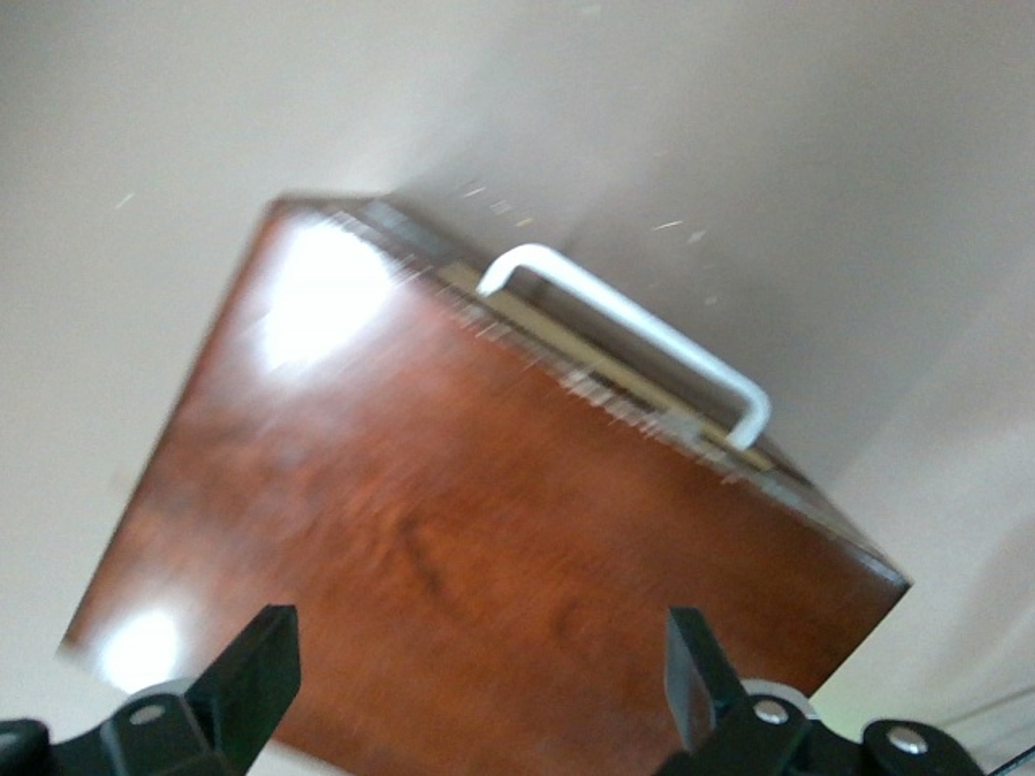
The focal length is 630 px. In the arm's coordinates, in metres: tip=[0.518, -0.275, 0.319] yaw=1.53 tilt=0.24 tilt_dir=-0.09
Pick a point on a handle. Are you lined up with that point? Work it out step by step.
Handle: pixel (647, 332)
Spot straight below the gripper: (502, 446)
Error right in the picture ≈ 0.071 m
Error up in the picture ≈ 0.039 m
Picture right, in the arm's axes = (cos(yaw), sin(yaw)) = (cos(1.53), sin(1.53)) = (0.041, 0.999)
Picture up, in the arm's axes = (-sin(yaw), cos(yaw)) = (-0.999, 0.041)
Move = error right × picture right + error up × picture up = 0.071 × (0.041, 0.999) + 0.039 × (-0.999, 0.041) = (-0.036, 0.073) m
Goal = tip + move = (0.518, -0.275) + (-0.036, 0.073) = (0.482, -0.202) m
Length of the move = √((-0.036)² + 0.073²) = 0.081 m
Lined up (within 0.02 m)? 0.081 ≥ 0.02, so no
